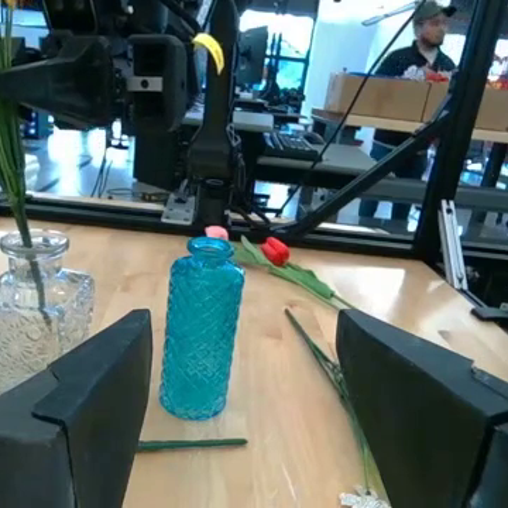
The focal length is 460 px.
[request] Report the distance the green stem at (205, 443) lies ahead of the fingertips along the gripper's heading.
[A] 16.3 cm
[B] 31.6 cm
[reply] A
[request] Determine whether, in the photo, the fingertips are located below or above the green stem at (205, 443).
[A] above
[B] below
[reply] A
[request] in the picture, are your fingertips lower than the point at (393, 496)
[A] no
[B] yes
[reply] A
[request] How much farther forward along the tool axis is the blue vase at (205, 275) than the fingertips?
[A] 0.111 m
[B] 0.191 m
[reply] B
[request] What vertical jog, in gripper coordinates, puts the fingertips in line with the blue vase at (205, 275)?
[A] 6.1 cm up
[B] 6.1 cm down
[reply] B
